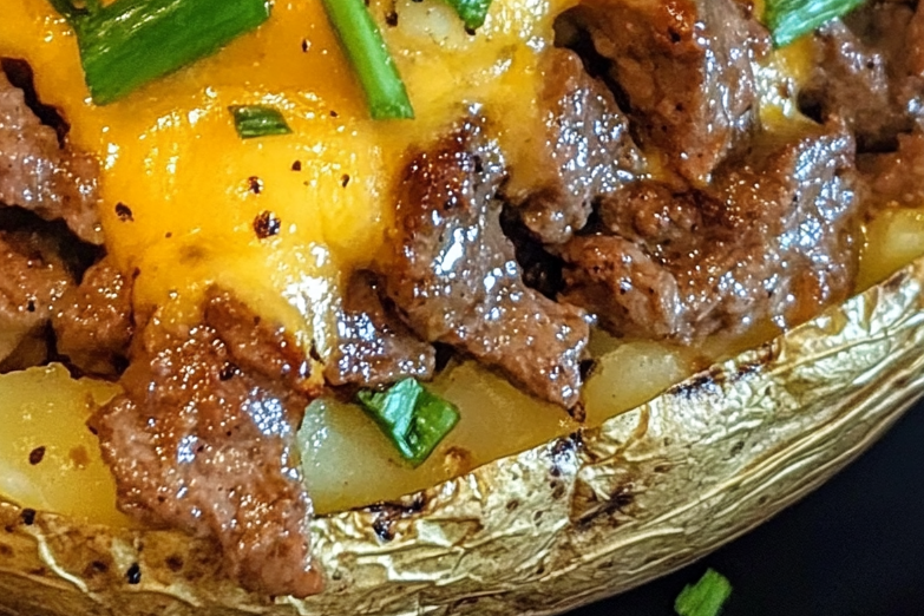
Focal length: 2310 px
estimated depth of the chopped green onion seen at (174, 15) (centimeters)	23.0
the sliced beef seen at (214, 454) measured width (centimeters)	2.1
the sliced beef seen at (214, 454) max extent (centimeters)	2.9
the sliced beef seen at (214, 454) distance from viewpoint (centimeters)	22.3
